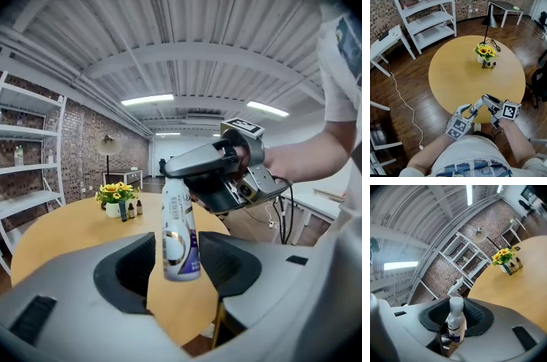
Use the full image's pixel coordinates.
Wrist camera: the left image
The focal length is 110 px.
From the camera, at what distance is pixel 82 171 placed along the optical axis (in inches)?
75.07

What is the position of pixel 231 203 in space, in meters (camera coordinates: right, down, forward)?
(0.072, 0.032, 0.144)

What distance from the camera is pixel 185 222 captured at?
106 mm

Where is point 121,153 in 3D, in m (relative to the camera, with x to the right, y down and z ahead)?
(-2.224, -1.027, 3.611)

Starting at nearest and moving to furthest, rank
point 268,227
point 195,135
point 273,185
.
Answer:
point 273,185, point 268,227, point 195,135

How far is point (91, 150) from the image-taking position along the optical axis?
2.118m

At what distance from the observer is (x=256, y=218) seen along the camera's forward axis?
6.593 ft

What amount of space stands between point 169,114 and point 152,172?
3.255 m

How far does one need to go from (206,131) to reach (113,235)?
5850 mm

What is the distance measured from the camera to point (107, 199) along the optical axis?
1.561 feet

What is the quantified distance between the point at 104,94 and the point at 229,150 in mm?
3042

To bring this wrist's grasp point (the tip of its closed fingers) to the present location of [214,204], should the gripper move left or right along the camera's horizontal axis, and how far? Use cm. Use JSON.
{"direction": "right", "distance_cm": 4.9}

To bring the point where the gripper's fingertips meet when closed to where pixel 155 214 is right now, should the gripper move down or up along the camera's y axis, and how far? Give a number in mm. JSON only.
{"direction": "down", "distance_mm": 141}

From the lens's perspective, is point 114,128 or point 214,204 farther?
point 114,128

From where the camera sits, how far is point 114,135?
3.064 meters

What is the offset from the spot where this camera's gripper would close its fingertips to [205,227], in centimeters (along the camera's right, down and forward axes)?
(11.6, 17.0, 36.9)

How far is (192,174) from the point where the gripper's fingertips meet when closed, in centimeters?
6.3

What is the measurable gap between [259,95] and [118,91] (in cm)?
394.2

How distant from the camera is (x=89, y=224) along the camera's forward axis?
0.387m

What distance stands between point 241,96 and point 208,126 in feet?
8.196

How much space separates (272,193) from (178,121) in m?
4.842

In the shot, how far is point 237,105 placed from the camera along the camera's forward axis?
8.149ft

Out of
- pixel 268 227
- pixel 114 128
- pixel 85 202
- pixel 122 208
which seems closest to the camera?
pixel 122 208

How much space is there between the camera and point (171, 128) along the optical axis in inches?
204.94

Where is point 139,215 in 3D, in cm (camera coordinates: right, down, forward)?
(-22.8, 19.3, 54.2)

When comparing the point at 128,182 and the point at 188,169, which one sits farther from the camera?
the point at 128,182
